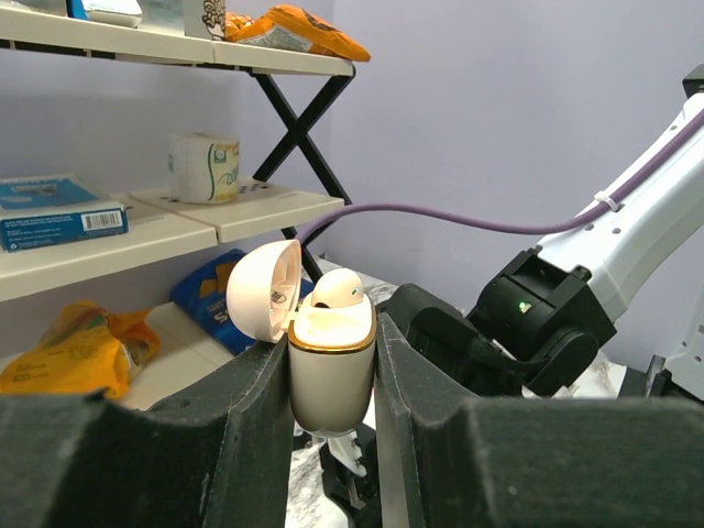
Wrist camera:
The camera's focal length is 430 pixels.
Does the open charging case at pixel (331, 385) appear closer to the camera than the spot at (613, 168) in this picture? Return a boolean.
true
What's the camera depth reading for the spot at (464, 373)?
Roughly 282 mm from the viewpoint.
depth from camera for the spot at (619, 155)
About 685 mm.
